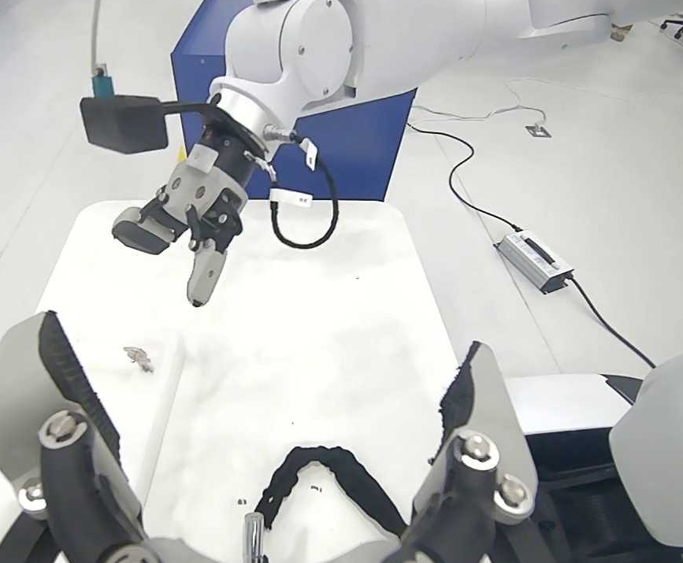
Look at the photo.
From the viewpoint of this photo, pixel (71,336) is 42 cm away.
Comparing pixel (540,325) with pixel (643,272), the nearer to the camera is pixel (540,325).
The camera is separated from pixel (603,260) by 183 cm.
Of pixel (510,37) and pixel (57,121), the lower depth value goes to pixel (510,37).
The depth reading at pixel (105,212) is 63 cm.
